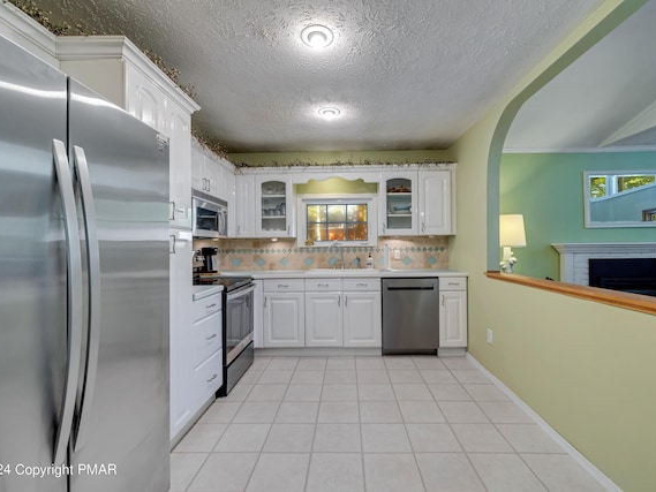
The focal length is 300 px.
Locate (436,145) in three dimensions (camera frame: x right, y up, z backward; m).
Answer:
(1.34, 1.24, -3.71)

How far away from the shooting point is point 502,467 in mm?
1638

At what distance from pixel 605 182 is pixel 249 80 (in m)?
4.28

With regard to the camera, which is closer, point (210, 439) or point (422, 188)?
point (210, 439)

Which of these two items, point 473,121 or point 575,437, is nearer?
point 575,437

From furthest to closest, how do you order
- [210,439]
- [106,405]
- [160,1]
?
[210,439]
[160,1]
[106,405]

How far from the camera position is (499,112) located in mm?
2514

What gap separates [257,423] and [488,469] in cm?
144

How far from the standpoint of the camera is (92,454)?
2.84 feet

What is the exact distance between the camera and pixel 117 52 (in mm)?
1468

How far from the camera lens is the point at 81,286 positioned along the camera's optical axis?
77 centimetres

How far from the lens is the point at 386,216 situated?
12.3 feet

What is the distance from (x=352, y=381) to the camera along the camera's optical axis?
107 inches

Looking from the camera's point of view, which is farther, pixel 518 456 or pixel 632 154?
pixel 632 154

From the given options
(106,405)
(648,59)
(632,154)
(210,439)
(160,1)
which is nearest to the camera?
(106,405)

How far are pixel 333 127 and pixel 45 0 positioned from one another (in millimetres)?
2147

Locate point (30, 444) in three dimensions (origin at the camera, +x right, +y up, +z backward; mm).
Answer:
(-639, -427, -676)

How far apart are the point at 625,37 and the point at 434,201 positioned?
200 centimetres

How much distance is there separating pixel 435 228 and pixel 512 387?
1.85 meters

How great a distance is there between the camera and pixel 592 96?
2924mm

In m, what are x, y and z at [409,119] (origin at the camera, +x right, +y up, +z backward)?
(0.80, 1.23, -2.91)

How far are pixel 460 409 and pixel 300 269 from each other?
2396mm

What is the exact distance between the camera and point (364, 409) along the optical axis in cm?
225
